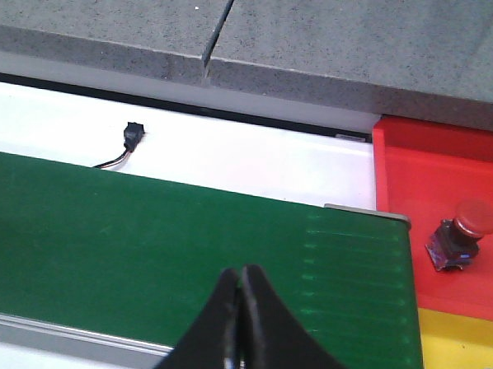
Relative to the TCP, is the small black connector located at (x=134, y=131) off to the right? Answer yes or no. no
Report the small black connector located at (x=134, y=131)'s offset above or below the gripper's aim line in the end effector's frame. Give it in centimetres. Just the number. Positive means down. 4.0
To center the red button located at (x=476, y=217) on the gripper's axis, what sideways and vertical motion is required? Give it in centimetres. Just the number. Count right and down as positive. [20.9, 8.2]
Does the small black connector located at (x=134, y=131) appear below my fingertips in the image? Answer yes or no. no
